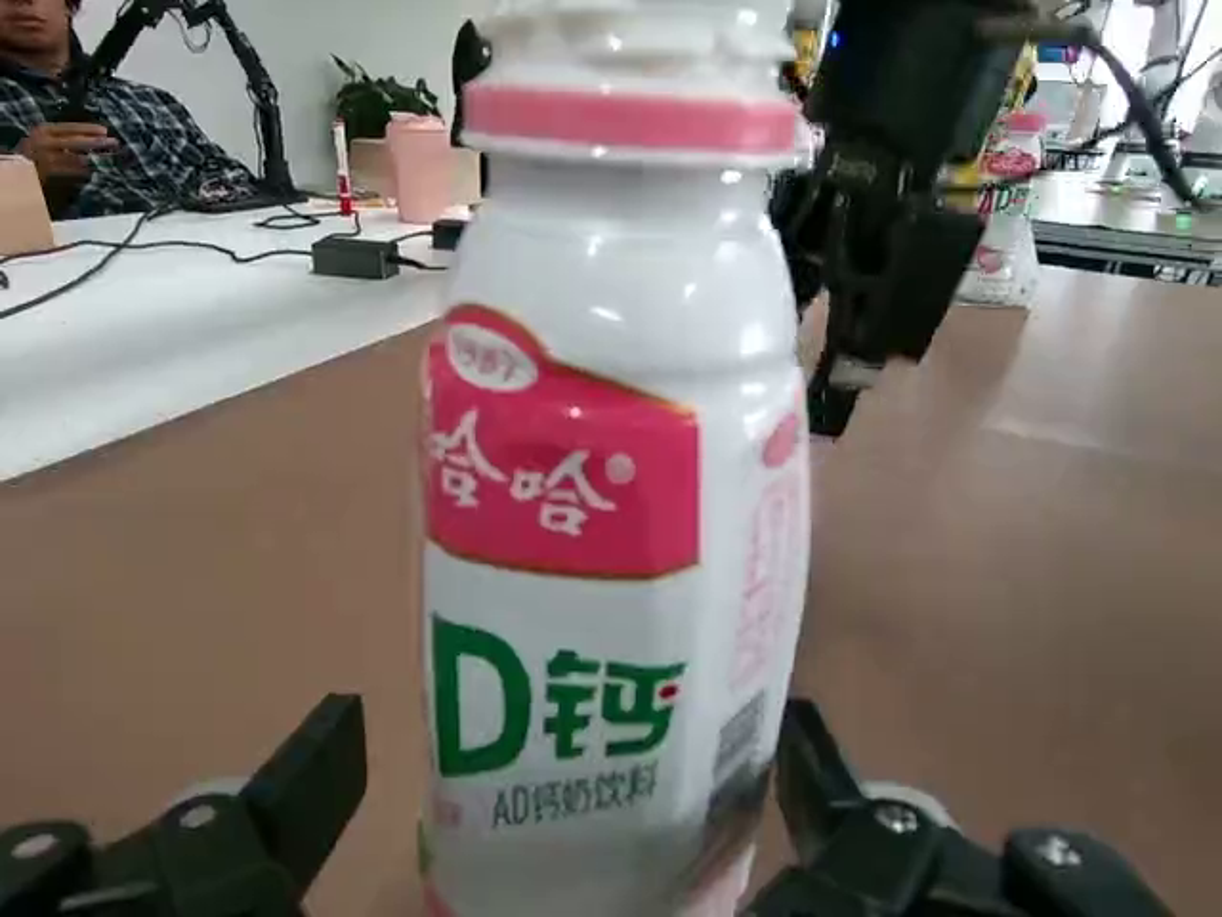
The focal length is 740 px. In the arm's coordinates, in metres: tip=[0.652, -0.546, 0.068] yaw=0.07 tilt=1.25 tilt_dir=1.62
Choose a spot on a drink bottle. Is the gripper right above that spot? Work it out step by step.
Drink bottle: pixel (611, 478)
Where the gripper would land: (567, 915)
Offset right in the picture ≈ 0.005 m
Offset up in the picture ≈ -0.044 m (measured parallel to the ground, though from here the point appears above the landing spot)
Picture right, in the arm's axes = (cos(yaw), sin(yaw)) = (cos(0.07), sin(0.07)) = (0.998, 0.070)
Picture up, in the arm's axes = (-sin(yaw), cos(yaw)) = (-0.070, 0.998)
Move = offset right × picture right + offset up × picture up = 0.005 × (0.998, 0.070) + (-0.044) × (-0.070, 0.998) = (0.008, -0.044) m
Target = tip + move = (0.652, -0.546) + (0.008, -0.044) = (0.660, -0.590) m
Length of the move = √(0.008² + (-0.044)²) = 0.045 m
Lined up (within 0.02 m)? 0.045 ≥ 0.02, so no
